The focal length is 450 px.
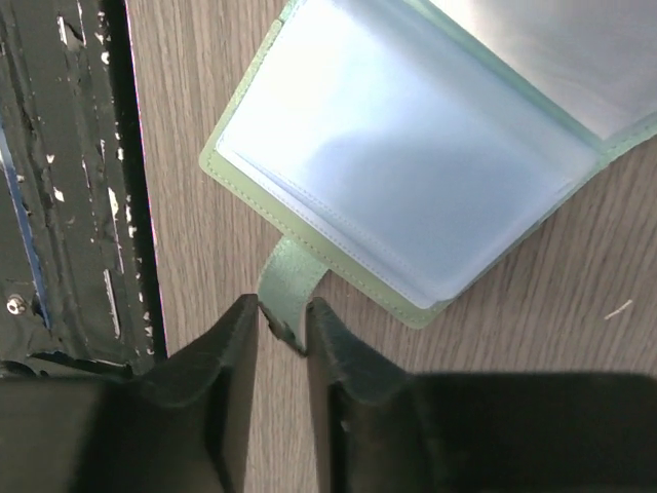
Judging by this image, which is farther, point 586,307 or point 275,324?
point 275,324

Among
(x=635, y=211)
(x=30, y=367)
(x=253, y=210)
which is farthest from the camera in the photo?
(x=30, y=367)

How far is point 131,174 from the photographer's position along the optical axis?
176 mm

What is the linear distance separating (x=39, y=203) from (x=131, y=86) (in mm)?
76

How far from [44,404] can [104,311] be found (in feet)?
0.66

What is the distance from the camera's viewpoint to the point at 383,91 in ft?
0.42

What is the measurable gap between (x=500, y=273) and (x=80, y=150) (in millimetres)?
170

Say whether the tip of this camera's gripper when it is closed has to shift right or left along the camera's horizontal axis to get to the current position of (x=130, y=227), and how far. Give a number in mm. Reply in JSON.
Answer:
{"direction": "left", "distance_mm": 69}

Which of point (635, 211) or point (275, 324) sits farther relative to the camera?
point (275, 324)

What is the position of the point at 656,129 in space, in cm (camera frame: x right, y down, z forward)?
(8.7, -3.1, 12.6)

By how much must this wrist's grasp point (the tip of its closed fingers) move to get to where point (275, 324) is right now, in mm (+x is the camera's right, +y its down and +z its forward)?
(-5, 11, 30)

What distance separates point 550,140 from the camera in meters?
0.13

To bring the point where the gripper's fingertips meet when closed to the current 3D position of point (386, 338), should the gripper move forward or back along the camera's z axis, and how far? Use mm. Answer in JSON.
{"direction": "forward", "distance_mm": 31}

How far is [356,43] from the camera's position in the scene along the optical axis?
126 mm

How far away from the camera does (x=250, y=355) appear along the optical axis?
142 mm

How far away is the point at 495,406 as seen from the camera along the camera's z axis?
3.3 cm

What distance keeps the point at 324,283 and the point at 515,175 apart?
0.08 meters

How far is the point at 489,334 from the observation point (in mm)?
168

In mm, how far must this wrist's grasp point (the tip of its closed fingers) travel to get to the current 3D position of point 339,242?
29

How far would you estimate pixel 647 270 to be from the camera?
0.15 m

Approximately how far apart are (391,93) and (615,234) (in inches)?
3.25

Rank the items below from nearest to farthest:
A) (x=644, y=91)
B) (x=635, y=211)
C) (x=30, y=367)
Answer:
1. (x=644, y=91)
2. (x=635, y=211)
3. (x=30, y=367)

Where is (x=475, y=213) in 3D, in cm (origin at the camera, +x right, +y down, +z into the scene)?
(4.3, -1.0, 13.6)

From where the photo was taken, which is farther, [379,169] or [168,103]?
[168,103]

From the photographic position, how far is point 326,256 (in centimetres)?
15.4

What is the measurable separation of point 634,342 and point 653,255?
0.03 metres

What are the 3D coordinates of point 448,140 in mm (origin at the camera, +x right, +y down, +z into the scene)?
(34, -30, 130)
